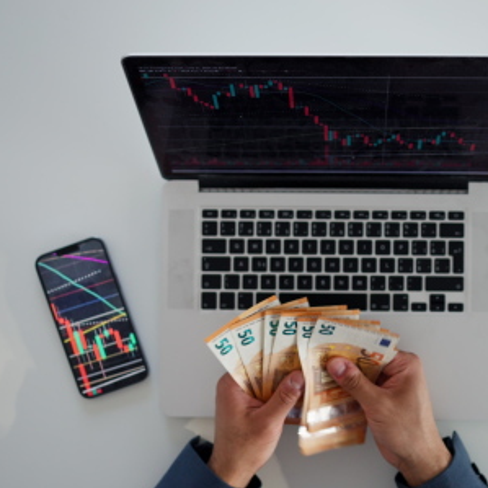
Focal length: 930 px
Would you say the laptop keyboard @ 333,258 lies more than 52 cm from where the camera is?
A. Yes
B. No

A.

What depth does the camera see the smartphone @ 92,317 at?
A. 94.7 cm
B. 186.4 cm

A.

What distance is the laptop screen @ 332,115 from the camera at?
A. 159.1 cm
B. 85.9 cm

B.

